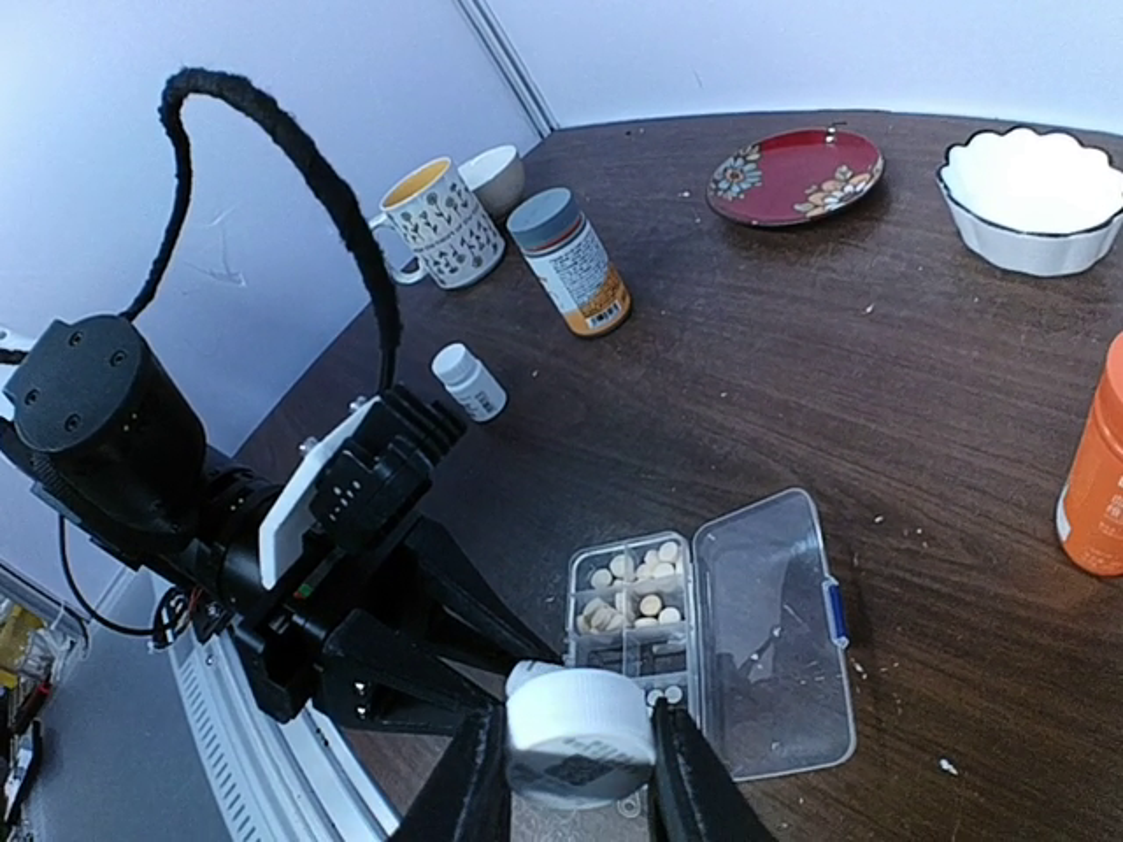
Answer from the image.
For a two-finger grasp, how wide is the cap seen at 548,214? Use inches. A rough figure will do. Maybe 2 inches.
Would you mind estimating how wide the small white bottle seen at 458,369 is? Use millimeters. About 32 millimeters.
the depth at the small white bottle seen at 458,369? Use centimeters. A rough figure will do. Roughly 42 centimeters from the viewpoint.
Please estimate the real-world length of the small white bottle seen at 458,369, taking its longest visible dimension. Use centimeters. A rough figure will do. close to 6 centimeters
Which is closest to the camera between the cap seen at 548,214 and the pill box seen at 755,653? The pill box, by the look of it.
